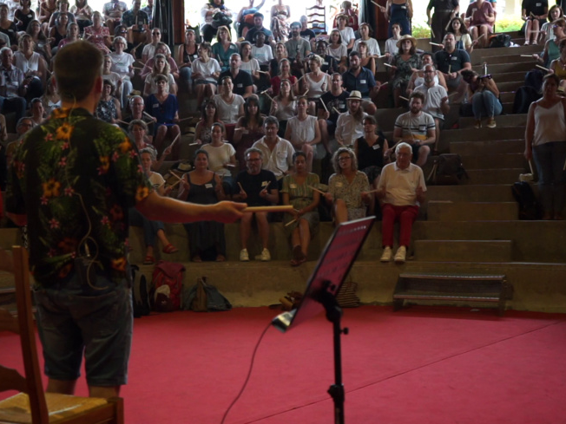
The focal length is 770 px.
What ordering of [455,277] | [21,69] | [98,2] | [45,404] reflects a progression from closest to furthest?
[45,404] < [455,277] < [21,69] < [98,2]

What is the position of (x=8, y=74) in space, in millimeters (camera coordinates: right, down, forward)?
(-3958, -1990, 10980)

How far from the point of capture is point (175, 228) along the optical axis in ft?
28.5

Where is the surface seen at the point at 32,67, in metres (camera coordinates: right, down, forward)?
(-3.75, -2.17, 11.42)

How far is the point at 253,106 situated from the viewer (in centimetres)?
1035

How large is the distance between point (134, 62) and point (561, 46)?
6628 mm

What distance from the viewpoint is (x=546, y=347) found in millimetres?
5785

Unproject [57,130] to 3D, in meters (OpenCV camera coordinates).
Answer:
(-0.69, -0.25, 2.34)

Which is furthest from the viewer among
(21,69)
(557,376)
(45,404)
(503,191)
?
(21,69)

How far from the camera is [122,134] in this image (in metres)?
2.36

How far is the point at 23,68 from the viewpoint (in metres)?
11.4

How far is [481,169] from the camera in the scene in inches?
384

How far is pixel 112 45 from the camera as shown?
43.2ft

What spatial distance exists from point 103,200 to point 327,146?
26.6ft

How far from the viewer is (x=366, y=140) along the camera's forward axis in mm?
9577

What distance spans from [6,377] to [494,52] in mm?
12421

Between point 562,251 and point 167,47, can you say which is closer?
point 562,251

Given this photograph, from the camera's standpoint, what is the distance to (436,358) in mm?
5438

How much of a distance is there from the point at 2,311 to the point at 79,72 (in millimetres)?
771

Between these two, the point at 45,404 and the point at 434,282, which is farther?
the point at 434,282

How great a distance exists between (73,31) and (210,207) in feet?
35.2

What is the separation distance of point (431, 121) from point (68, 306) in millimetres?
8152

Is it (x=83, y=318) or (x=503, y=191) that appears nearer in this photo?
(x=83, y=318)
